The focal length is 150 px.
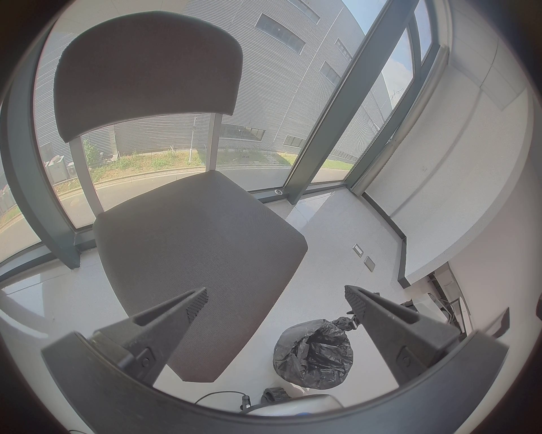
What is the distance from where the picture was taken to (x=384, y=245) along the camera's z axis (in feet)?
4.869

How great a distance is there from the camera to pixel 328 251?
1.036m

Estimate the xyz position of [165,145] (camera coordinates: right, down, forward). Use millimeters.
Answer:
(-405, -277, 451)

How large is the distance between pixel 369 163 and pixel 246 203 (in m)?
2.224

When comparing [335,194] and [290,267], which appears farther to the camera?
[335,194]

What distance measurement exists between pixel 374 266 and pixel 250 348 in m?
1.242

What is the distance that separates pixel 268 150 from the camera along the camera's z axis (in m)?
0.835

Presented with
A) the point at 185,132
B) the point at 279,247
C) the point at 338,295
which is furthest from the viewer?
the point at 338,295

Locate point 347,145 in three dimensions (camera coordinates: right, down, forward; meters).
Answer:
(0.815, -0.774, 1.352)

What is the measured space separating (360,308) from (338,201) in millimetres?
1842

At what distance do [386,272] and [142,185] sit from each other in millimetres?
1951

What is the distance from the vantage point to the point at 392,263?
131.5 centimetres

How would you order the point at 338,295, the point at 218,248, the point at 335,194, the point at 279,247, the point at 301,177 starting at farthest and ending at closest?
the point at 335,194
the point at 301,177
the point at 338,295
the point at 279,247
the point at 218,248

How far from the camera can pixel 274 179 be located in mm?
1108

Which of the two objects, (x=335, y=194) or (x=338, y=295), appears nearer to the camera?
(x=338, y=295)

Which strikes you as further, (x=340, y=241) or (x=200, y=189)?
(x=340, y=241)

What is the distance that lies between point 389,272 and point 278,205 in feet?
4.338

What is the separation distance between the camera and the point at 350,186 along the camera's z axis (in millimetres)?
2134

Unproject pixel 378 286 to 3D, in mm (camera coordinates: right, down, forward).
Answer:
(915, 577, 990)

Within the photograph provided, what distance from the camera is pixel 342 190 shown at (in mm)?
2051

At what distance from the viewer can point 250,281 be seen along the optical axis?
0.815ft

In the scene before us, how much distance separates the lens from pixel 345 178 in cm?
214.9

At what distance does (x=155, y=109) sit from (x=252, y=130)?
1.804 ft
